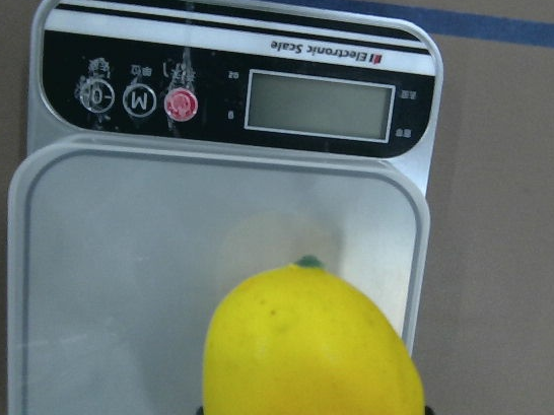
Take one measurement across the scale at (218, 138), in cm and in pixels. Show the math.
True size ≈ 14.4 cm
Edge pixels: (9, 193), (428, 229)
Size in the image = √((428 − 9)² + (229 − 193)²) = 421 px
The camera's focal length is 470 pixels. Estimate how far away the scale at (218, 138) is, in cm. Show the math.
Depth = focal length × true size / size in the image = 470 × 14.4 / 421 = 16.1 cm
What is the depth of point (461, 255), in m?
0.210
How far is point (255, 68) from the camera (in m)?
0.170
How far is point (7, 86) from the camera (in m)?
0.184
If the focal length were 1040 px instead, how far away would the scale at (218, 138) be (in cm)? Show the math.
Depth = focal length × true size / size in the image = 1040 × 14.4 / 421 = 35.6 cm
